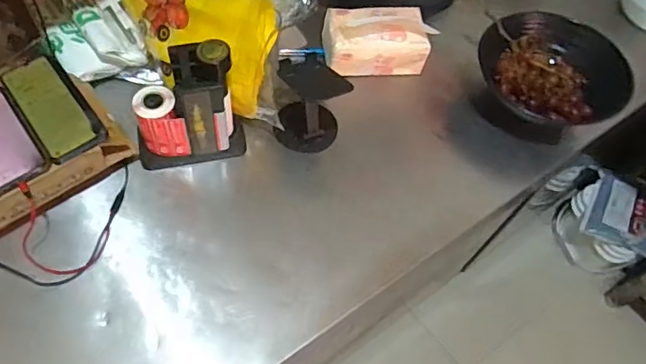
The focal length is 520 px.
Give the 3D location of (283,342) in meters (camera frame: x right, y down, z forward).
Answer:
(-0.048, 0.189, 0.607)

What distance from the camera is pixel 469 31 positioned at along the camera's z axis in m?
0.860

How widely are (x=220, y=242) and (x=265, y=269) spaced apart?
0.067m

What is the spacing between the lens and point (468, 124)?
0.792 m

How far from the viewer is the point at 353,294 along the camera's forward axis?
2.065 feet

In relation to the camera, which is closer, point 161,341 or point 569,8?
point 161,341

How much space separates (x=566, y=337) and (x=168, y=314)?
1240 millimetres

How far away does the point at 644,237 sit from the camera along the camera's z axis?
1.386 meters

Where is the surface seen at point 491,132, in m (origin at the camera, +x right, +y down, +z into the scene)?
(0.239, -0.071, 0.774)

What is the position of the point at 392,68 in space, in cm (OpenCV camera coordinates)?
(10.0, -16.7, 77.5)

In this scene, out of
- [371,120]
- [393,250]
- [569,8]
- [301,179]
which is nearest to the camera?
[393,250]

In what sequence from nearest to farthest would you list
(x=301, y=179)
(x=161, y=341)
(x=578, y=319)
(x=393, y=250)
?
(x=161, y=341), (x=393, y=250), (x=301, y=179), (x=578, y=319)

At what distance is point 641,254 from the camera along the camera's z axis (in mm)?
1389

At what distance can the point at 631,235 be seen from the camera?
1379mm

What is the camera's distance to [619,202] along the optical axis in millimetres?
1418

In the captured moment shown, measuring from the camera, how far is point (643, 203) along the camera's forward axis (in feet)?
4.657

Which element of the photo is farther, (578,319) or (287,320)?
(578,319)

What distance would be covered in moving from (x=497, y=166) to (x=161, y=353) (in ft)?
1.681

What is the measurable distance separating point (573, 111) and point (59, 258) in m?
0.705

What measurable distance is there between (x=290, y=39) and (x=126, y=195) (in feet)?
1.175

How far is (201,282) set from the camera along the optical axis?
24.32 inches

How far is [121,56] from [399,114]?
0.435 m

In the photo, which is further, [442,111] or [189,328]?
[442,111]
